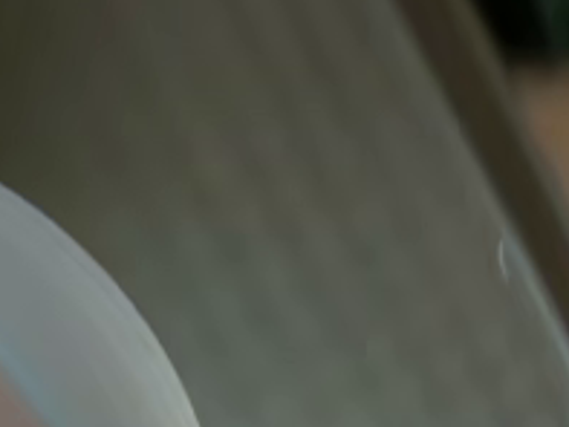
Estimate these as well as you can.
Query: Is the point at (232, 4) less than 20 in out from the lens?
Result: Yes
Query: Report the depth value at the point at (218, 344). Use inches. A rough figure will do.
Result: Somewhere near 11 in.
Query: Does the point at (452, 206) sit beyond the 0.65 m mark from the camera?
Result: No
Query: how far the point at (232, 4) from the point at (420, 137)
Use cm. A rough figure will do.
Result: About 7 cm.
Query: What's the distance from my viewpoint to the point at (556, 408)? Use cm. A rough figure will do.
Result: That's 30 cm.
